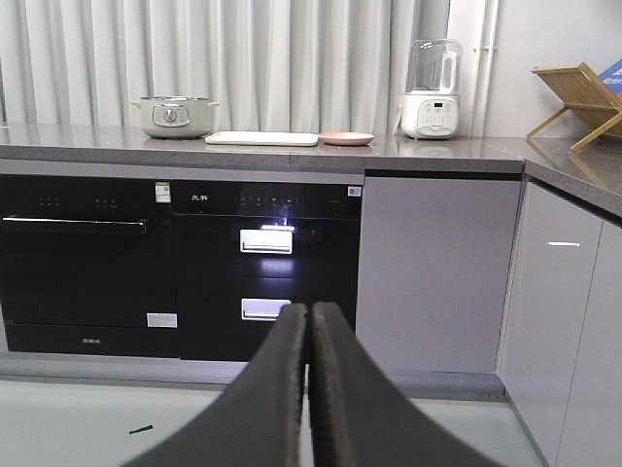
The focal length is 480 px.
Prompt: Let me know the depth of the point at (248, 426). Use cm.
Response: 6.7 cm.

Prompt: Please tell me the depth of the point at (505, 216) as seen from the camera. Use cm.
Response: 146.6 cm.

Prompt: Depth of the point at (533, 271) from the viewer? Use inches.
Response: 53.3 in.

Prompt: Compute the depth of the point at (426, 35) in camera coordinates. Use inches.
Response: 76.6 in.

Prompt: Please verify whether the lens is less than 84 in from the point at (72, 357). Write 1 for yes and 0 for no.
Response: 1

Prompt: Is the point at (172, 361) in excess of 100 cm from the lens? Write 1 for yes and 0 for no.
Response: 1

